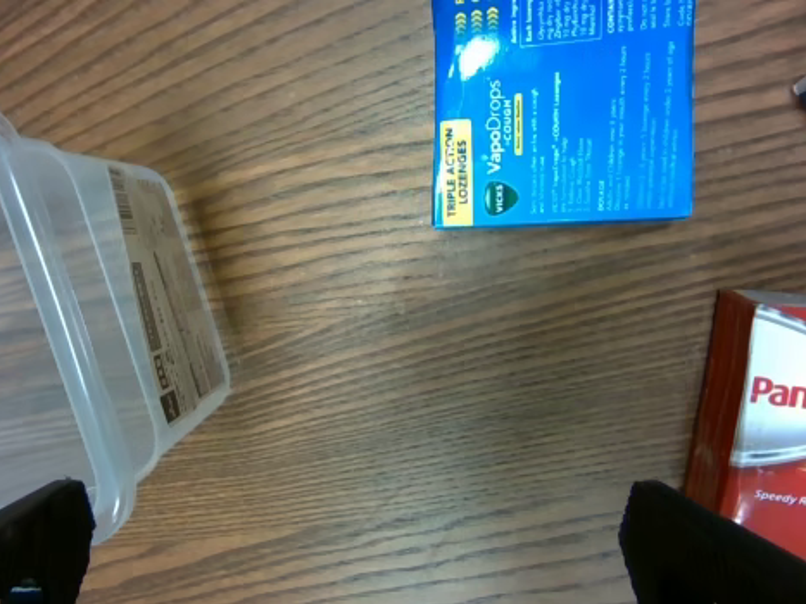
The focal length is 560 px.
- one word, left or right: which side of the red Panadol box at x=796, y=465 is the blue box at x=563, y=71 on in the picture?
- Left.
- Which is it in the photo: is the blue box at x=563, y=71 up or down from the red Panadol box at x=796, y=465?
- Up.
